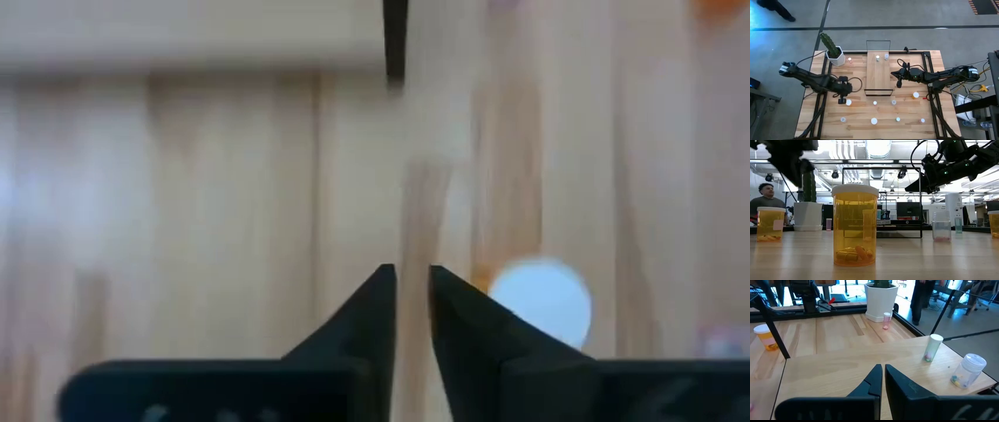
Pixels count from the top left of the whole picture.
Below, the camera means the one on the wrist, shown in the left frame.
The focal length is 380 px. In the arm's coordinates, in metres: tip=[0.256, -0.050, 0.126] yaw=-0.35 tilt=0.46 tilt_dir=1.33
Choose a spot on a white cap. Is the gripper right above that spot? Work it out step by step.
White cap: pixel (540, 300)
Going straight down, the gripper lands at: (406, 268)
Offset right in the picture ≈ 0.061 m
Offset up in the picture ≈ -0.013 m
Picture right, in the arm's axes = (cos(yaw), sin(yaw)) = (cos(-0.35), sin(-0.35)) = (0.939, -0.343)
Picture up, in the arm's axes = (-sin(yaw), cos(yaw)) = (0.343, 0.939)
Move = offset right × picture right + offset up × picture up = 0.061 × (0.939, -0.343) + (-0.013) × (0.343, 0.939) = (0.053, -0.033) m
New position = tip + move = (0.256, -0.050) + (0.053, -0.033) = (0.309, -0.083) m
Distance to move = √(0.053² + (-0.033)²) = 0.062 m
Lined up (within 0.02 m)? 0.062 ≥ 0.02, so no
